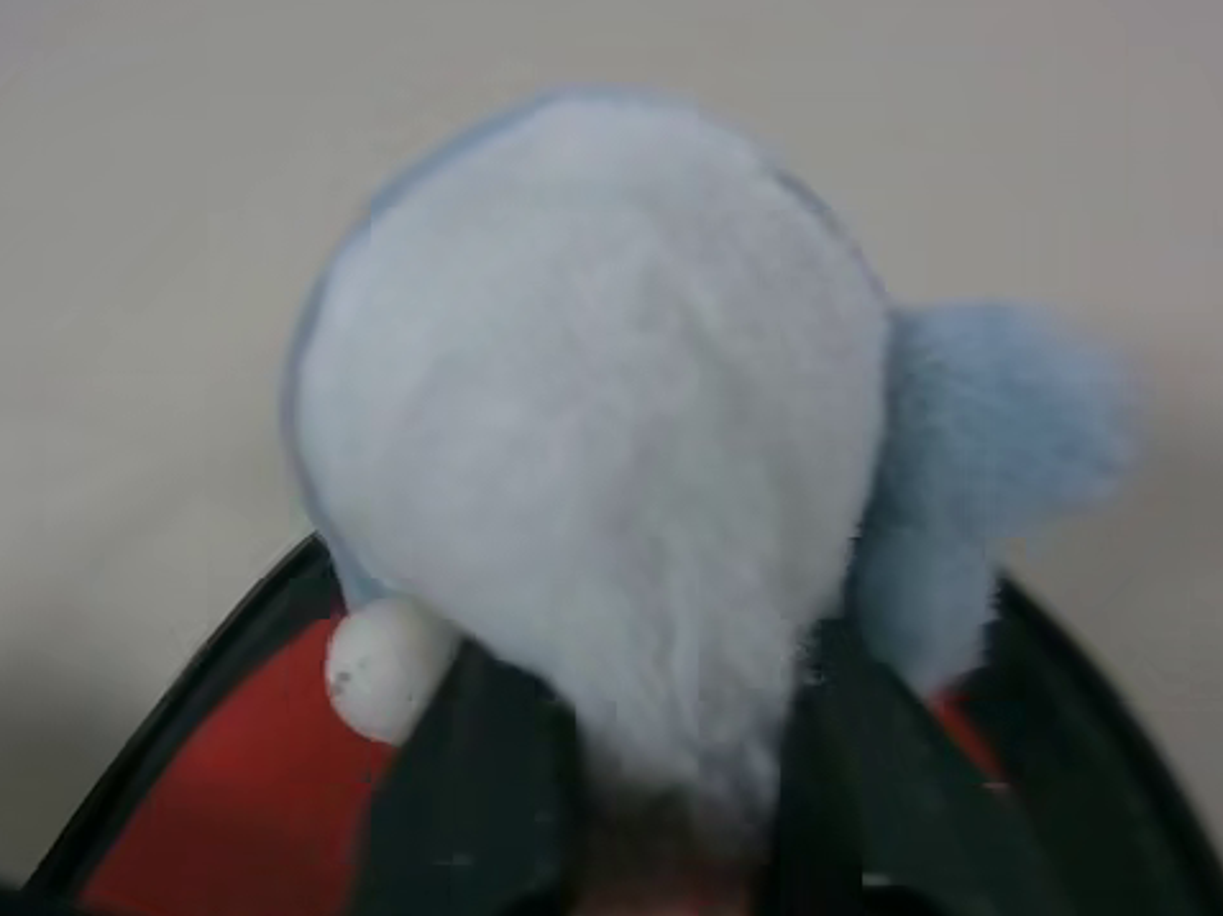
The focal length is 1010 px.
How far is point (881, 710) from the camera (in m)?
0.066
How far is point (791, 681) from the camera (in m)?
0.069
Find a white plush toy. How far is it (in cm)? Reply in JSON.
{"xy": [617, 418], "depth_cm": 6.5}
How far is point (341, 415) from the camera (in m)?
0.077
